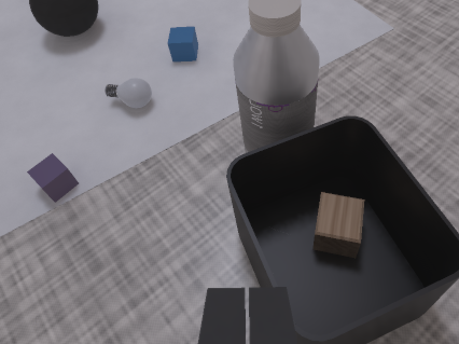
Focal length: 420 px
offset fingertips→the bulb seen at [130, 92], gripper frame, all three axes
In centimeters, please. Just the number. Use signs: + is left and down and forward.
(10.0, -5.3, 24.6)
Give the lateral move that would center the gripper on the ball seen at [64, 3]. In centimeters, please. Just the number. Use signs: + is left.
17.7
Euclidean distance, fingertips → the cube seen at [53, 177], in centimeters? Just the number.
24.0
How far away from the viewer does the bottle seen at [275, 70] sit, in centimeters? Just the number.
24.7
